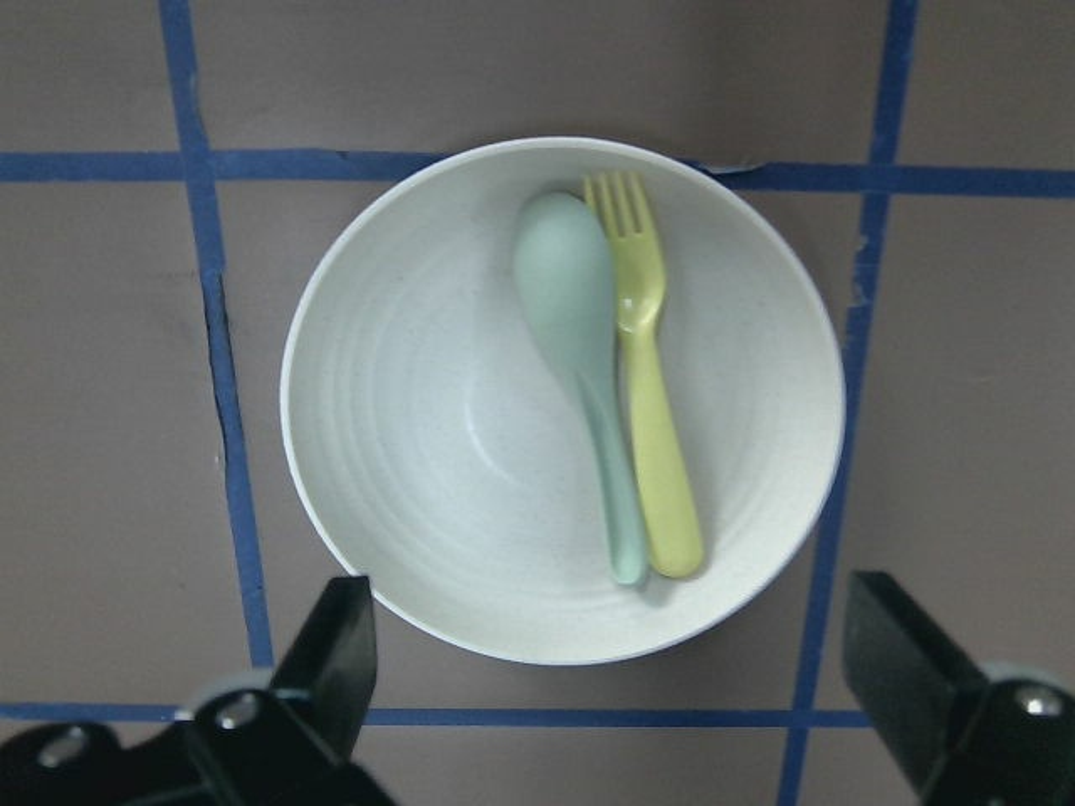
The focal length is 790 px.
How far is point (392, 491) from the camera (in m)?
0.31
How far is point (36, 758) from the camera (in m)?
0.09
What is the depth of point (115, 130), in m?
0.27
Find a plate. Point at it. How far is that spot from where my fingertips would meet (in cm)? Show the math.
Where the fingertips would meet: at (607, 591), depth: about 15.9 cm
Plate: at (439, 449), depth: about 30.7 cm
Ahead = object depth - fingertip depth = 30.7 - 15.9 = 14.8 cm
Right of the fingertips: about -5.5 cm
Down from the fingertips: about -2.0 cm
Distance = sqrt(ahead^2 + right^2 + down^2) = sqrt(14.8^2 + (-5.5)^2 + (-2.0)^2) = 15.9 cm
